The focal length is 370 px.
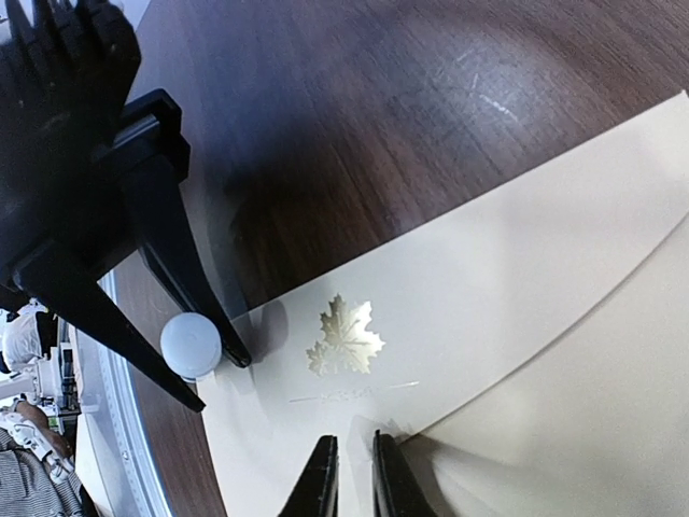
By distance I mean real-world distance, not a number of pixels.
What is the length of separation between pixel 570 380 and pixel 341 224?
3.00 inches

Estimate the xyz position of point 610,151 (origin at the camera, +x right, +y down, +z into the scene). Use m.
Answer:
(0.055, -0.022, 0.061)

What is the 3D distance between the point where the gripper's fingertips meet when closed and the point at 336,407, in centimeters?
1.7

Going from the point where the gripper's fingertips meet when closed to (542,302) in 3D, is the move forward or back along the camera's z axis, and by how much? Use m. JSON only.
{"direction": "back", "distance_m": 0.022}

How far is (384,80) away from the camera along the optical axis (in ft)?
0.334

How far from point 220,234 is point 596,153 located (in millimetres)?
149

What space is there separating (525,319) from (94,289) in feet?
0.387

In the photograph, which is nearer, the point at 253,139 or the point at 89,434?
the point at 253,139

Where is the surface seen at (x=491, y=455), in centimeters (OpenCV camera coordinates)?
(3.4, 4.8, 7.4)

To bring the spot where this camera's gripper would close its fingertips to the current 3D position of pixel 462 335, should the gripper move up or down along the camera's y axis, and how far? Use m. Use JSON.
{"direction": "up", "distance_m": 0.036}

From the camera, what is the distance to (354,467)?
100 mm

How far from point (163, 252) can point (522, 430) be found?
0.373 feet

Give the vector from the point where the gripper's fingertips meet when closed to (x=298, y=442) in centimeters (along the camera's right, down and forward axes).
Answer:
(-2.0, 1.2, 2.6)

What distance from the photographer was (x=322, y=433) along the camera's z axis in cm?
11.0

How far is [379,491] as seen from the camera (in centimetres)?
7.6

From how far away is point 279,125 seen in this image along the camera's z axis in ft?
0.444

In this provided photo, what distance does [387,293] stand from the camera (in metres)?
0.098

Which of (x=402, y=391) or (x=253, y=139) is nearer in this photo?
(x=402, y=391)

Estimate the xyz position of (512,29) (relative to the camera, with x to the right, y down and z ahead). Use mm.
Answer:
(42, -58, 75)

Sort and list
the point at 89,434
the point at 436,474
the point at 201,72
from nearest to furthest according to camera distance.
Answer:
the point at 436,474 → the point at 201,72 → the point at 89,434

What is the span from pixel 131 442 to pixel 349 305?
32.3cm

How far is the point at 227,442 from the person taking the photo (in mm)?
152

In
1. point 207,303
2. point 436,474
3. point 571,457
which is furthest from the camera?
point 207,303

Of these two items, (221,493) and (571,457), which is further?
(221,493)

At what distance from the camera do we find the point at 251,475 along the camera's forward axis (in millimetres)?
140

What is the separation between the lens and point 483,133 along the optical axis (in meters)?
0.081

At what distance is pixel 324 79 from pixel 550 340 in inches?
4.29
